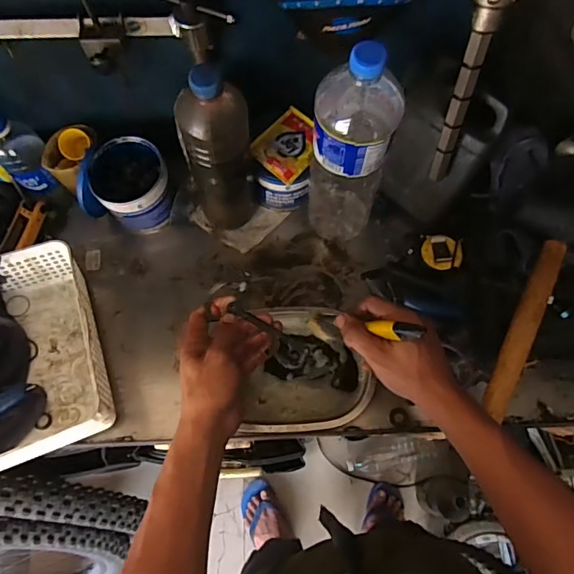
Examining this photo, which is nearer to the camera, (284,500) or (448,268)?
(448,268)

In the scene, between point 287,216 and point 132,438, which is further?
point 287,216

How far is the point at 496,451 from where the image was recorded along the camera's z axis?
0.416m

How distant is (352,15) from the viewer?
1.548 feet

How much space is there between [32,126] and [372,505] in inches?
47.09

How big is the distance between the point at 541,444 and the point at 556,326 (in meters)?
0.645

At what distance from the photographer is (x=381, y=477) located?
1.316 m

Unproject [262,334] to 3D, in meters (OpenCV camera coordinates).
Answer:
(-0.028, 0.054, 0.527)

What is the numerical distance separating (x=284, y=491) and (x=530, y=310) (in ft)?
3.273

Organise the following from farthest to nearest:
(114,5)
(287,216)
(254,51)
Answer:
(287,216) > (254,51) > (114,5)

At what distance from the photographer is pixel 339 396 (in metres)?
0.600

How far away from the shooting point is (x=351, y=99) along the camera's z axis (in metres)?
0.423

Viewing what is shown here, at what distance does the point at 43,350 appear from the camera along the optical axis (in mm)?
617

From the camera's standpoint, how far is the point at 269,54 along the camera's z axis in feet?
1.826

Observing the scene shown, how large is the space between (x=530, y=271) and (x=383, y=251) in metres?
0.194

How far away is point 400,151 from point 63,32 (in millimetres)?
423

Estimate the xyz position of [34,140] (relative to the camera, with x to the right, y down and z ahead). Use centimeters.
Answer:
(-33.4, -19.3, 61.8)

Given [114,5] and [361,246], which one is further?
[361,246]

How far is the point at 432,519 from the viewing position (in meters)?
1.234

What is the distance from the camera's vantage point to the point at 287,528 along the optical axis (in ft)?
4.210

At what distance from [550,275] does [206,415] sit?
420 mm

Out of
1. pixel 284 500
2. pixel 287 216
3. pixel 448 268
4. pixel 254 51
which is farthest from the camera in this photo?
pixel 284 500

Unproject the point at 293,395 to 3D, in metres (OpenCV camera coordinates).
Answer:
(0.009, 0.139, 0.597)
